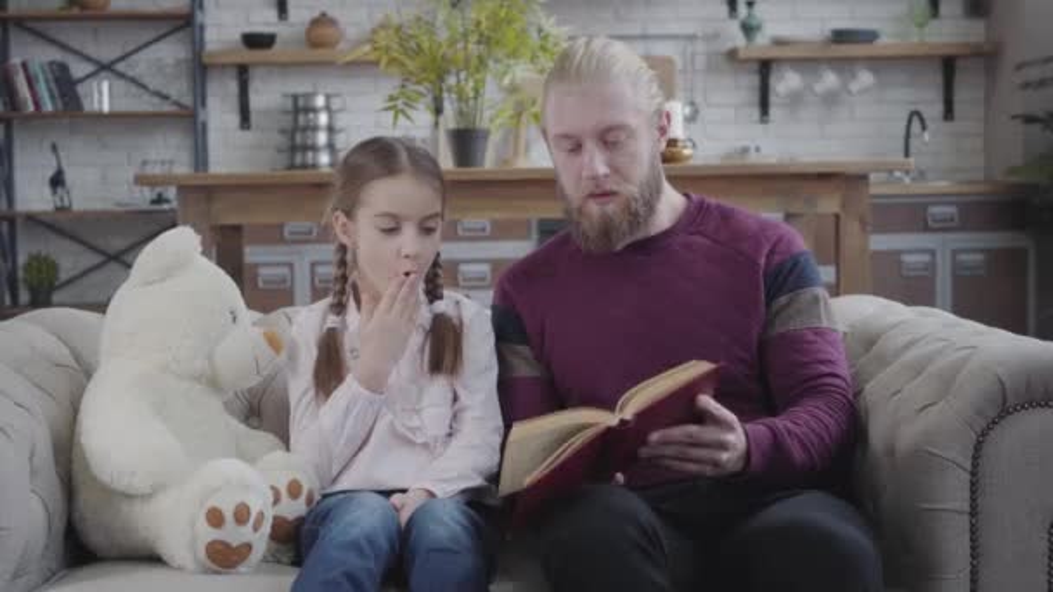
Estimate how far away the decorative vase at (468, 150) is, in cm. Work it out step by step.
Opposite edges: (447, 133), (490, 133)
Real span ≈ 11.4 cm
Apparent span = 490 − 447 = 43 px
Focal length ≈ 1220 px
Depth = focal length × real span / apparent span = 1220 × 11.4 / 43 = 323.4 cm
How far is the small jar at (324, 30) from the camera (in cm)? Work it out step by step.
Opposite edges: (304, 33), (343, 33)
Real span ≈ 18.9 cm
Apparent span = 343 − 304 = 39 px
Depth = focal length × real span / apparent span = 1220 × 18.9 / 39 = 591.2 cm
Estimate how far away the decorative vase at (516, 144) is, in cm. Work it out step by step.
Opposite edges: (524, 115), (509, 167)
Real span ≈ 15.8 cm
Apparent span = √((524 − 509)² + (167 − 115)²) = 54 px
Depth = focal length × real span / apparent span = 1220 × 15.8 / 54 = 357.0 cm
